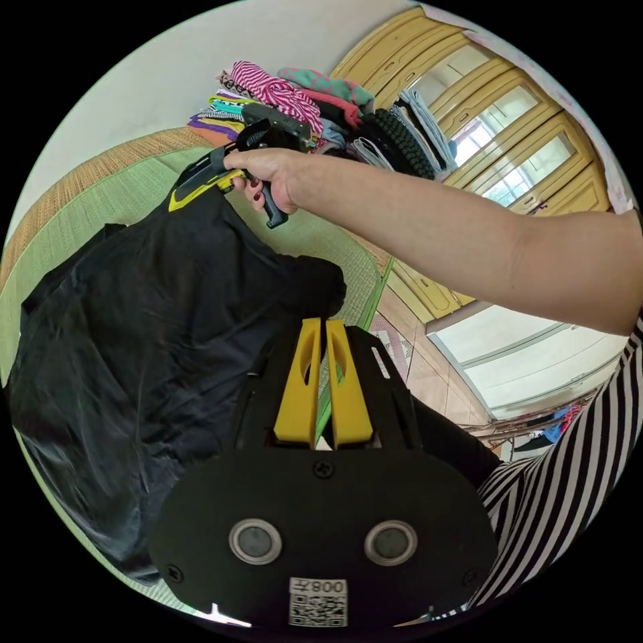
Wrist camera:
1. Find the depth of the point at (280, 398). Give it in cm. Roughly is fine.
7 centimetres
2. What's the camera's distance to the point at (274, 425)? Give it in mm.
65 millimetres
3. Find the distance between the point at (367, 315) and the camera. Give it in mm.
350 millimetres
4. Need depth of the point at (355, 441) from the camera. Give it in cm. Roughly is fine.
6 centimetres
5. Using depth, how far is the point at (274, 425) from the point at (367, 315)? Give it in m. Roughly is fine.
0.31 metres
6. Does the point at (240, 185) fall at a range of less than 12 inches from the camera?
yes
